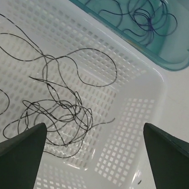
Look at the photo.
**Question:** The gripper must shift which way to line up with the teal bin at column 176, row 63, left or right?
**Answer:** Right

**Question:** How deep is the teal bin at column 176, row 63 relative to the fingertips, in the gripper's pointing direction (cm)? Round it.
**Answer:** 23cm

